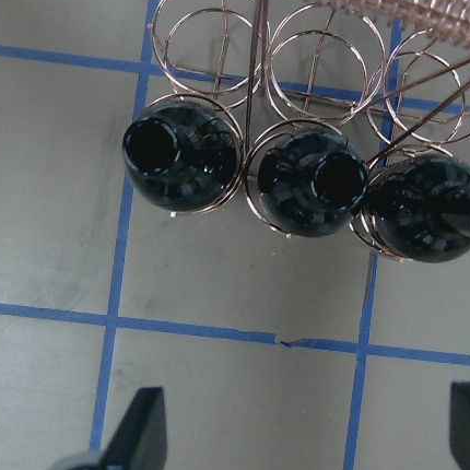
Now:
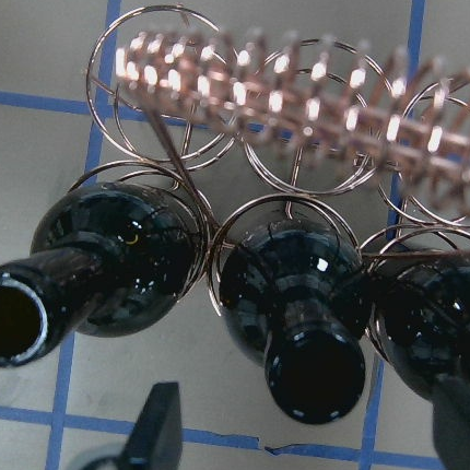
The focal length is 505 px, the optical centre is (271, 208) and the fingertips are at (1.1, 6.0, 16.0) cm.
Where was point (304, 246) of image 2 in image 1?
[319, 142]
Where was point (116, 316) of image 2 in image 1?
[186, 193]
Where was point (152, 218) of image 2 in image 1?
[211, 123]
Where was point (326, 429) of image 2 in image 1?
[330, 324]
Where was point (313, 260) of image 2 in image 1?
[327, 149]
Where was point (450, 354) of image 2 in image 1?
[423, 215]
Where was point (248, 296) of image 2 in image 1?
[282, 178]
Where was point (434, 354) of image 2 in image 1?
[413, 219]
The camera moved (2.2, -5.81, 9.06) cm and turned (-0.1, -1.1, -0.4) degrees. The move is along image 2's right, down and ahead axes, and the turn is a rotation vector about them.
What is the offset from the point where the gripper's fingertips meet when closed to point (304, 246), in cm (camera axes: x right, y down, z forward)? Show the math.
Same point in image 1: (319, 142)
Lens distortion: small
Without the rotation = (319, 142) rotated by (0.1, 1.1, 0.4) degrees = (329, 141)
Parallax in y = 141 - 246 = -105 px
Pixels from centre = 141 - 208 = -67 px
Depth = (focal length · move down - pixels from centre · move ahead) / parallax = (505 · (-5.81) - (-67) · 9.06) / (-105) = (-2934.05 - (-607.02)) / (-105) = -2327.03 / (-105) = 22.2 cm
Right of the camera = (x - centre x) · depth / focal length = (304 - 271) · 22.2 / 505 = 1.5 cm
Down from the camera = (y - centre y) · depth / focal length = (246 - 208) · 22.2 / 505 = 1.7 cm
From the fingertips = (right, down, depth) - fingertips = (1.5, 1.7, 22.2) - (1.1, 6.0, 16.0) = (0.4, -4.3, 6.2) cm
Between the fingers? no
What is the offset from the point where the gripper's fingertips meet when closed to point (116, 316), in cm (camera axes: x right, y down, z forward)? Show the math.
Same point in image 1: (186, 193)
Lens distortion: small
Without the rotation = (186, 193) rotated by (0.1, 1.1, 0.4) degrees = (196, 192)
Parallax in y = 192 - 316 = -124 px
Pixels from centre = 192 - 208 = -16 px
Depth = (focal length · move down - pixels from centre · move ahead) / parallax = (505 · (-5.81) - (-16) · 9.06) / (-124) = (-2934.05 - (-144.96)) / (-124) = -2789.09 / (-124) = 22.5 cm
Right of the camera = (x - centre x) · depth / focal length = (116 - 271) · 22.5 / 505 = -6.9 cm
Down from the camera = (y - centre y) · depth / focal length = (316 - 208) · 22.5 / 505 = 4.8 cm
From the fingertips = (right, down, depth) - fingertips = (-6.9, 4.8, 22.5) - (1.1, 6.0, 16.0) = (-8.0, -1.2, 6.5) cm
Between the fingers? no
